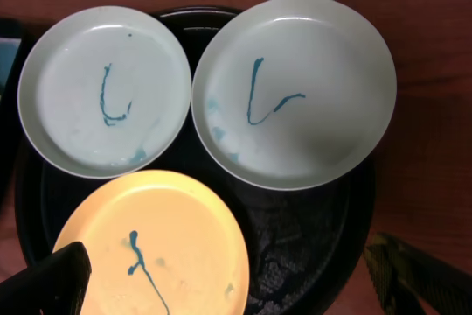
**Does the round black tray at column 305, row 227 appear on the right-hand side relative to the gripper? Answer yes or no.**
yes

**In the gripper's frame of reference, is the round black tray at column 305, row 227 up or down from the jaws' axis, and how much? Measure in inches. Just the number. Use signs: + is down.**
3.9

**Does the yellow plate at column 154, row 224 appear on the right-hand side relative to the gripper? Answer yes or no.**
no

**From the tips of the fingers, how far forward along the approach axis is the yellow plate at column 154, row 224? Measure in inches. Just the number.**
6.0

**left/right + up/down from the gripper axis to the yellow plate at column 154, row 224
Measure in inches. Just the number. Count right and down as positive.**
-2.6, 4.1

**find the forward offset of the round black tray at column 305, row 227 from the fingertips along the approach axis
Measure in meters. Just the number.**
0.141

